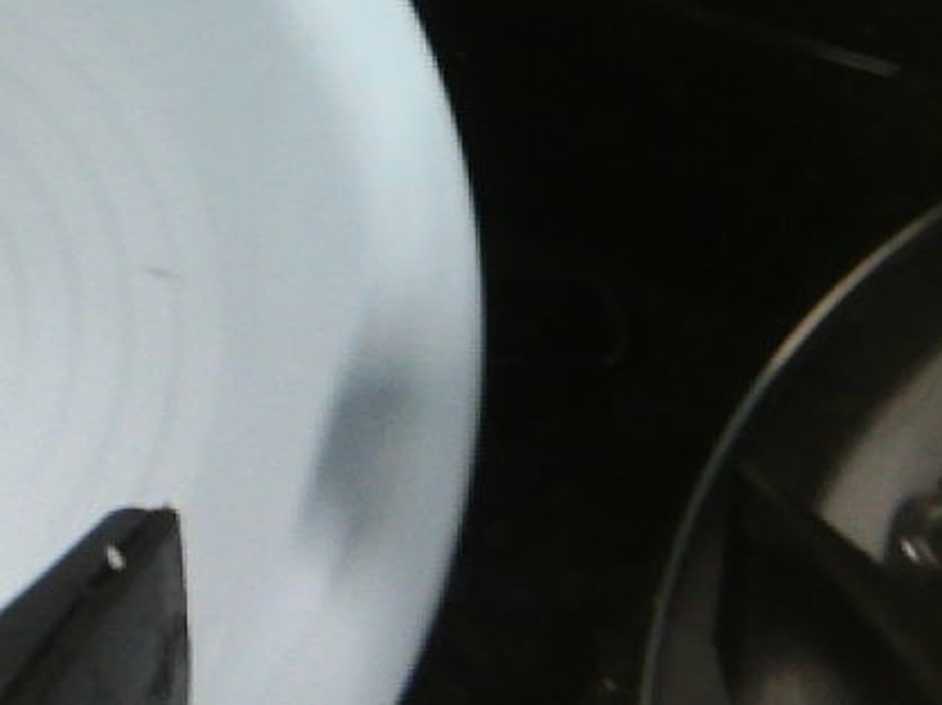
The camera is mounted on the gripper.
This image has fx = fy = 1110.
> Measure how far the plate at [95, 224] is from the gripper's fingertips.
About 70 mm from the plate at [95, 224].
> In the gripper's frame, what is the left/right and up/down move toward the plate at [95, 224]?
You'd move 48 mm left and 25 mm up.
